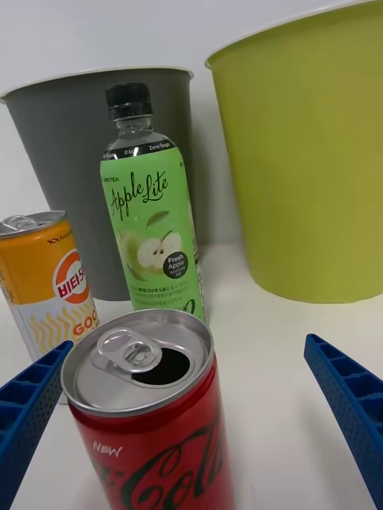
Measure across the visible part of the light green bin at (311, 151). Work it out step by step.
True size ≈ 22.7 cm
Opposite edges: (294, 21), (294, 300)
Apparent size = 300 - 21 = 279 px
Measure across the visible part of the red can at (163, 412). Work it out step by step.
True size ≈ 4.6 cm
Opposite edges: (77, 423), (220, 405)
Apparent size = sqrt((220 - 77)^2 + (423 - 405)^2) = 144 px
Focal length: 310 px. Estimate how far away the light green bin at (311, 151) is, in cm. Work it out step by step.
Depth = focal length * true size / apparent size = 310 * 22.7 / 279 = 25.2 cm
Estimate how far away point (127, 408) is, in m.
0.087
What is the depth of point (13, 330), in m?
0.334
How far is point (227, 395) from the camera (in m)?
0.214
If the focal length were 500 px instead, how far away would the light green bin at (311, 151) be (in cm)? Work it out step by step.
Depth = focal length * true size / apparent size = 500 * 22.7 / 279 = 40.7 cm
